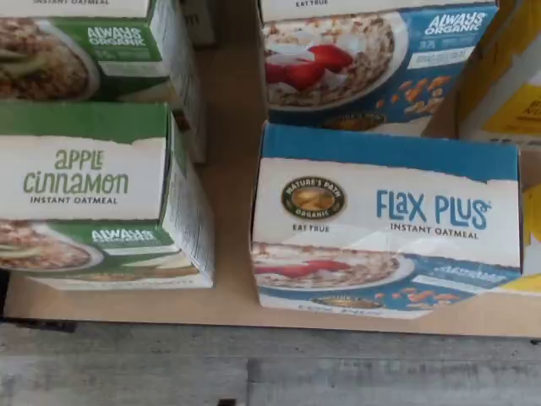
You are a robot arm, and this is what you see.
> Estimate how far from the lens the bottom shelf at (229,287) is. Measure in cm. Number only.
42.9
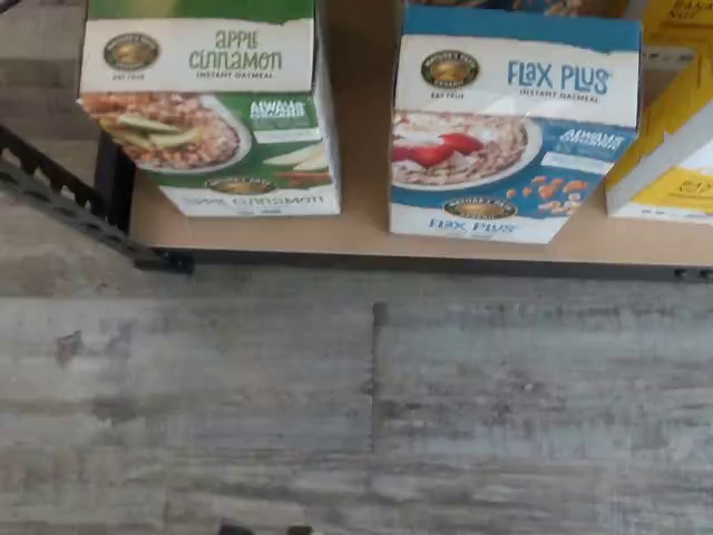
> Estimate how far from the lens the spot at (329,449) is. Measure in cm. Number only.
59.1
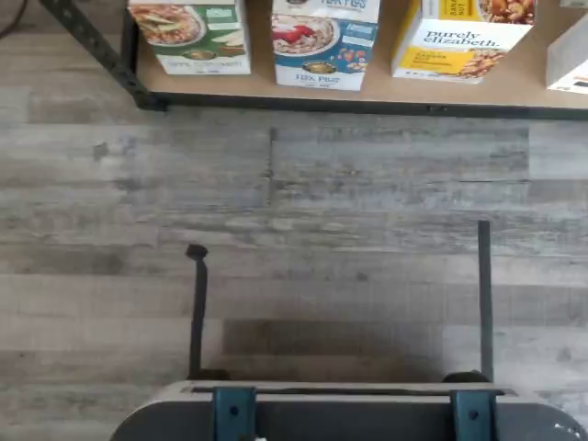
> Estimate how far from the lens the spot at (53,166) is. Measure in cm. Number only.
91.6
